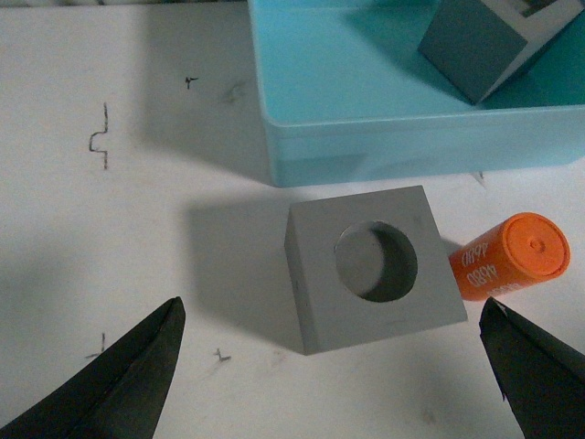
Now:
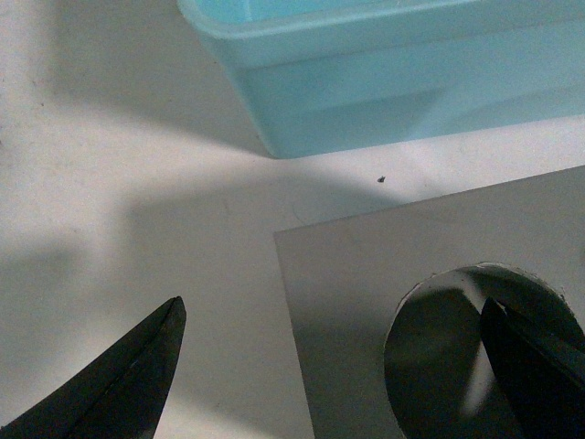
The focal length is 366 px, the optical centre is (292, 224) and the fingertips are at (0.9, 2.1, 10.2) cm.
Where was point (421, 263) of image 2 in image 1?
[350, 218]
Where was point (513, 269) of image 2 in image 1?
[387, 223]
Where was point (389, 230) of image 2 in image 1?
[338, 205]
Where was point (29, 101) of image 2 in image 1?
[127, 145]
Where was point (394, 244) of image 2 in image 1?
[340, 211]
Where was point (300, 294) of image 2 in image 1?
[300, 228]
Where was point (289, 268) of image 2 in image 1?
[296, 218]
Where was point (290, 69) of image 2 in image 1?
[299, 140]
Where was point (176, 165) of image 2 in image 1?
[218, 187]
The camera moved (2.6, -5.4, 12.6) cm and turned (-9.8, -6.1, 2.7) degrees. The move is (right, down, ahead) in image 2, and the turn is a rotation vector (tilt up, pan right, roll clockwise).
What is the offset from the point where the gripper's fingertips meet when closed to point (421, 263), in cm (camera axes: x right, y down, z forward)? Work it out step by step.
In image 1: (350, 218)
Lens distortion: small
Corrected for the turn = (350, 218) rotated by (9.8, 6.1, -2.7) degrees = (390, 150)
Parallax in y = 150 - 263 = -113 px
Pixels from centre = 150 - 224 = -74 px
Depth = (focal length * move down - pixels from centre * move ahead) / parallax = (366 * (-5.4) - (-74) * 12.6) / (-113) = (-1976.4 - (-932.4)) / (-113) = -1044 / (-113) = 9.2 cm
Right of the camera = (x - centre x) * depth / focal length = (421 - 292) * 9.2 / 366 = 3.2 cm
Down from the camera = (y - centre y) * depth / focal length = (263 - 224) * 9.2 / 366 = 1.0 cm
From the fingertips = (right, down, depth) - fingertips = (3.2, 1.0, 9.2) - (0.9, 2.1, 10.2) = (2.3, -1.1, -1.0) cm
Is that point where the fingertips would close? maybe
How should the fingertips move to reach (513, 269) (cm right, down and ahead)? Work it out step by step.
In image 1: (387, 223)
Lens distortion: small
Corrected for the turn = (387, 223) rotated by (9.8, 6.1, -2.7) degrees = (430, 153)
Parallax in y = 153 - 269 = -116 px
Pixels from centre = 153 - 224 = -71 px
Depth = (focal length * move down - pixels from centre * move ahead) / parallax = (366 * (-5.4) - (-71) * 12.6) / (-116) = (-1976.4 - (-894.6)) / (-116) = -1081.8 / (-116) = 9.3 cm
Right of the camera = (x - centre x) * depth / focal length = (513 - 292) * 9.3 / 366 = 5.6 cm
Down from the camera = (y - centre y) * depth / focal length = (269 - 224) * 9.3 / 366 = 1.1 cm
From the fingertips = (right, down, depth) - fingertips = (5.6, 1.1, 9.3) - (0.9, 2.1, 10.2) = (4.7, -1.0, -0.9) cm
Is that point where the fingertips would close? maybe
